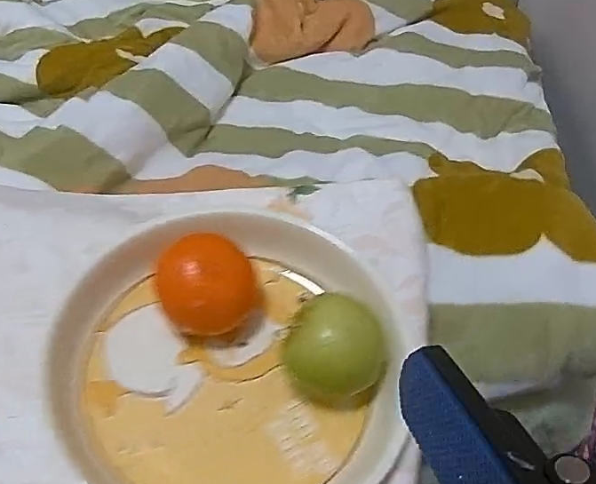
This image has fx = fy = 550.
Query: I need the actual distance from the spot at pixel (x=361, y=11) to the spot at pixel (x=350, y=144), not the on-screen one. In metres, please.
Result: It comes to 0.305 m.
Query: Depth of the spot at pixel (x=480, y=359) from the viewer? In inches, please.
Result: 19.0 in.
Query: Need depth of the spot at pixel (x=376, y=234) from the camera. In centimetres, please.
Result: That's 36.7 cm.
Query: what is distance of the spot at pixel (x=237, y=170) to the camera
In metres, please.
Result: Looks like 0.629 m.
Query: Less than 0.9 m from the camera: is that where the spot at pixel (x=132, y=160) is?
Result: yes
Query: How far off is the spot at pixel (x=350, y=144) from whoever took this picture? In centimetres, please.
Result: I'd say 67.5 cm.
